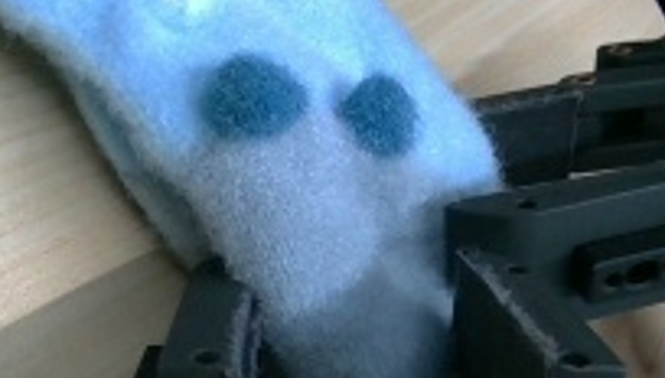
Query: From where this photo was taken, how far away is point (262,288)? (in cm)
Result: 9.3
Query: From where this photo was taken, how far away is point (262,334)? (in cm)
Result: 9.0
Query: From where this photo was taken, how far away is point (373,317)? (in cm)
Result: 9.9
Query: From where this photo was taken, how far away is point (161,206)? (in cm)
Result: 10.4
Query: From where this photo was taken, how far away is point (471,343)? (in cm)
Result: 8.8
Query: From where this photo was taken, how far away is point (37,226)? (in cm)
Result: 9.4
